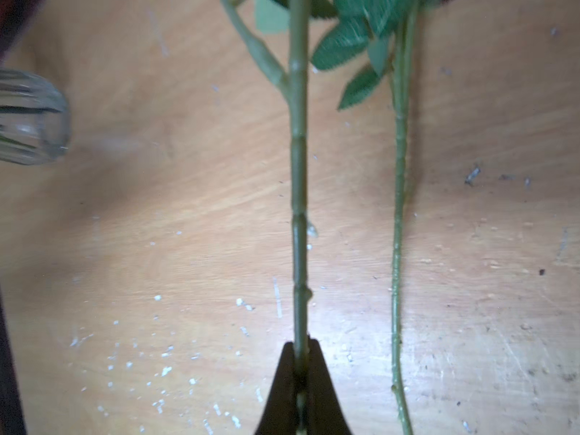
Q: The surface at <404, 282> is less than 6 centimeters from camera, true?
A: No.
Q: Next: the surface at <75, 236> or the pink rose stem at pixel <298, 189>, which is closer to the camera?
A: The pink rose stem at pixel <298, 189>.
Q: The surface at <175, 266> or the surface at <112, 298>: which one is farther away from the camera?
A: The surface at <112, 298>.
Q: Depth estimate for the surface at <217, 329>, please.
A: 23.7 centimeters.
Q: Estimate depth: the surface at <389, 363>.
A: 16.3 centimeters.
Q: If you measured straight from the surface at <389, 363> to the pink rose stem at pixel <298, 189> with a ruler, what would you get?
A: 15.1 centimeters.
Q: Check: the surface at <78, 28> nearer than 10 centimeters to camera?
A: No.
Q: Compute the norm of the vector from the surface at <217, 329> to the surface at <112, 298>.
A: 18.1 centimeters.
